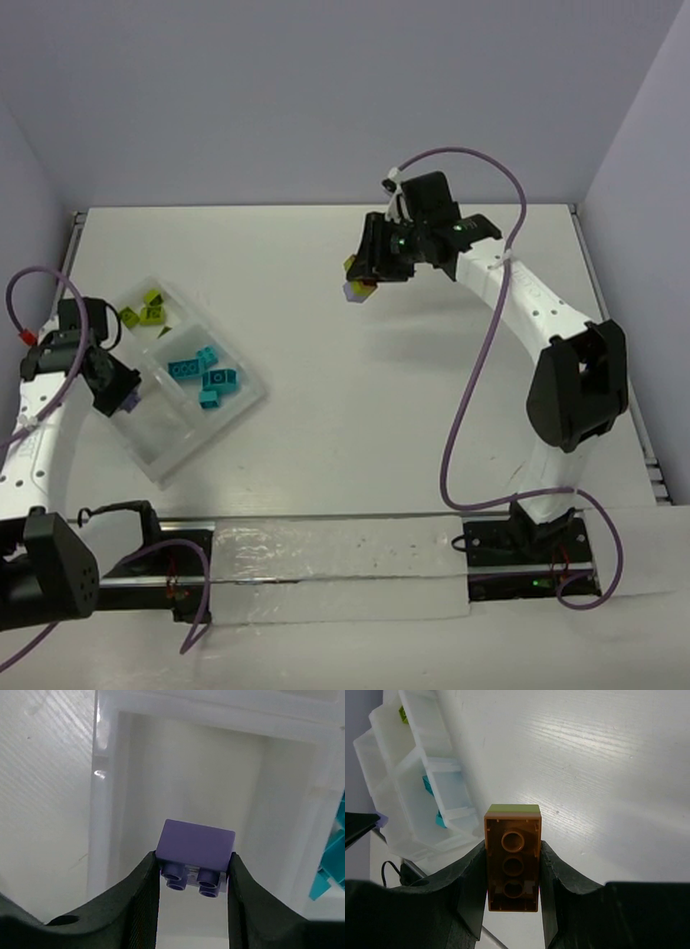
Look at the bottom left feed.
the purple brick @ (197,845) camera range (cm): 13.8
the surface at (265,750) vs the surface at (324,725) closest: surface at (324,725)
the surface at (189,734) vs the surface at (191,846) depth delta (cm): 9.2
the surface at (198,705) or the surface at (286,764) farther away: surface at (286,764)
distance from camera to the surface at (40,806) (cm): 25.1
